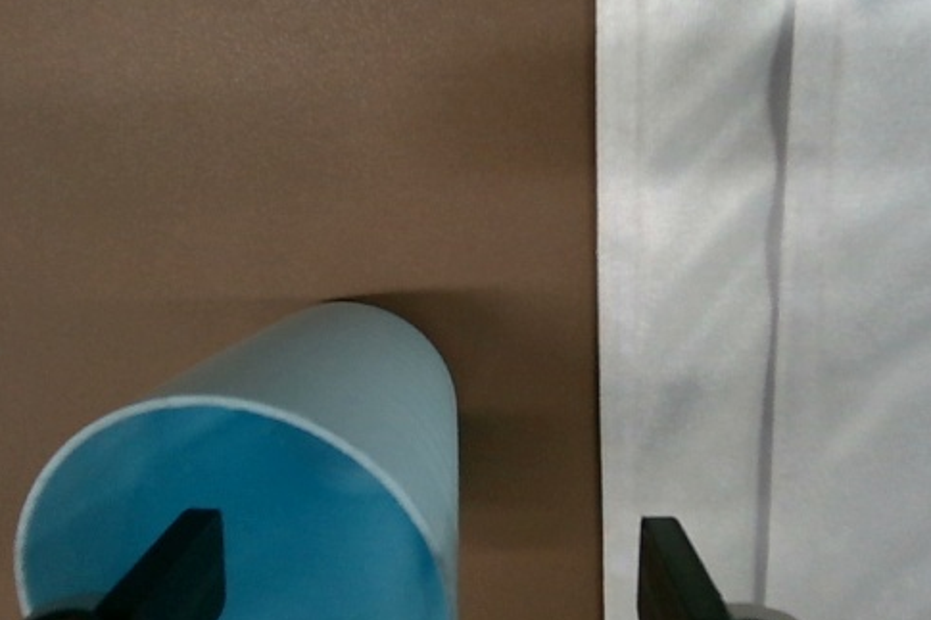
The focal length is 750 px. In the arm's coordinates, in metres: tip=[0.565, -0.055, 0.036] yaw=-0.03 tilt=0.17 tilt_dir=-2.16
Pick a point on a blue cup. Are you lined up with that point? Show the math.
Blue cup: at (350, 540)
Spot straight below the gripper: (431, 552)
Offset right in the image ~ -0.024 m
Offset up in the image ~ -0.011 m
Image right, in the arm's axes = (cos(yaw), sin(yaw)) = (cos(-0.03), sin(-0.03)) = (1.000, -0.030)
Image up, in the arm's axes = (-sin(yaw), cos(yaw)) = (0.030, 1.000)
Move = offset right * image right + offset up * image up = -0.024 * (1.000, -0.030) + (-0.011) * (0.030, 1.000) = (-0.024, -0.010) m
New position = tip + move = (0.565, -0.055) + (-0.024, -0.010) = (0.541, -0.065) m
Length of the move = sqrt((-0.024)**2 + (-0.010)**2) = 0.026 m
Lined up (within 0.02 m)? 0.026 >= 0.02, so no
